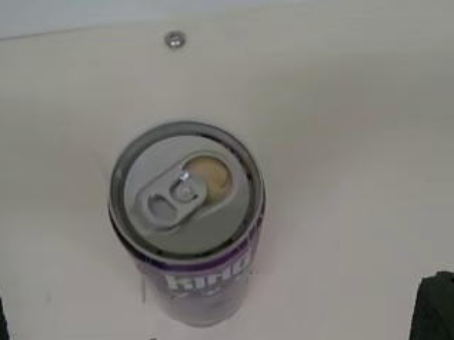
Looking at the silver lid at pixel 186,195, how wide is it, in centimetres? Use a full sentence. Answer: The breadth of the silver lid at pixel 186,195 is about 4 centimetres.
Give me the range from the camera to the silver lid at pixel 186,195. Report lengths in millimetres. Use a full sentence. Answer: From where the picture was taken, the silver lid at pixel 186,195 is about 194 millimetres away.
